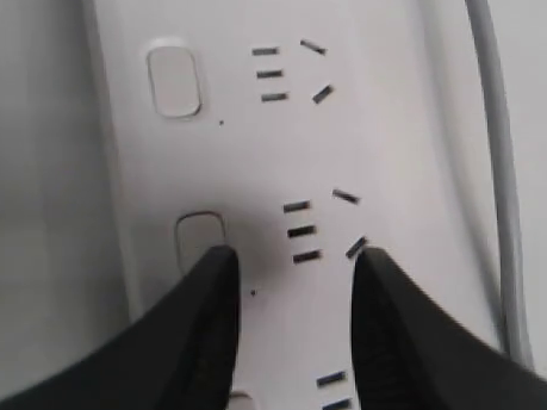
Operator: Measure how far the switch seen at (194, 233) and the point at (486, 118) are from each other. (Unit: centimeters)
Robot: 12.3
Operator: I'm wondering how far the point at (161, 331) is from the point at (294, 204). (Unit: centimeters)
Robot: 7.2
Operator: Estimate the distance that separates the point at (414, 5) and the point at (54, 299). (Unit: centimeters)
Robot: 15.2
Operator: Say whether the point at (294, 204) sits closer to the lens than the point at (486, 118) does.
Robot: Yes
Operator: Say how far the point at (349, 55) is from the point at (163, 26). (Unit: centimeters)
Robot: 5.2
